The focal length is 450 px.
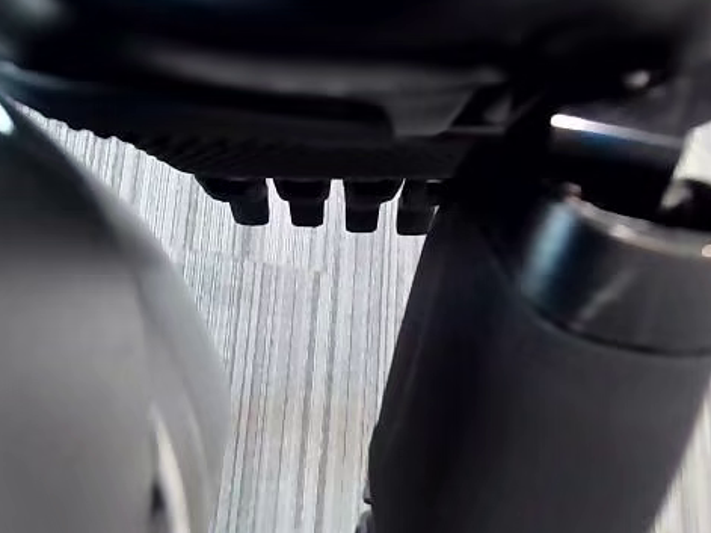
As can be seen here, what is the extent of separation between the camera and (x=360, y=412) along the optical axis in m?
0.596

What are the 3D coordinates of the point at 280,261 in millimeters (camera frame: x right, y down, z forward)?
(-97, -6, 569)

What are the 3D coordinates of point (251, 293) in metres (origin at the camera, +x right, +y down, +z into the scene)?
(-0.129, 0.033, 0.547)

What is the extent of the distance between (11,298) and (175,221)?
37.4cm

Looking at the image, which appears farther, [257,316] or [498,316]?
[257,316]

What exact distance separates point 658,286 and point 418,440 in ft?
0.102

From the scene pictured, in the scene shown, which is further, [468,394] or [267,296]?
[267,296]

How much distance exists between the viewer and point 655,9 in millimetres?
41

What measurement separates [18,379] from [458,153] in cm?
17.0

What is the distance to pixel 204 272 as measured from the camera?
525mm

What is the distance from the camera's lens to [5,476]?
0.455 ft

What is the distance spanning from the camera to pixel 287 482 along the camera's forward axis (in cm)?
54.1

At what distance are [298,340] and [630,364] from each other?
21.28 inches

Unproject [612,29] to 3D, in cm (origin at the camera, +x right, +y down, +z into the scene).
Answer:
(2.3, -2.2, 4.2)

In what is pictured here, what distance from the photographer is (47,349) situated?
145 millimetres

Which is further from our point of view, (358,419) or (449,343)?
(358,419)

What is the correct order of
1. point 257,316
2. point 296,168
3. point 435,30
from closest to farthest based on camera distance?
point 435,30 < point 296,168 < point 257,316

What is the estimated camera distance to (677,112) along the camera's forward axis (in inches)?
1.77

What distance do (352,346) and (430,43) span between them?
0.576 meters

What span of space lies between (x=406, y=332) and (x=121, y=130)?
0.043 m

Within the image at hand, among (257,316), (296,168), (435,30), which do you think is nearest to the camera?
(435,30)

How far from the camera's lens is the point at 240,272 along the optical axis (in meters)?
0.544

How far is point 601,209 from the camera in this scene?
0.045m
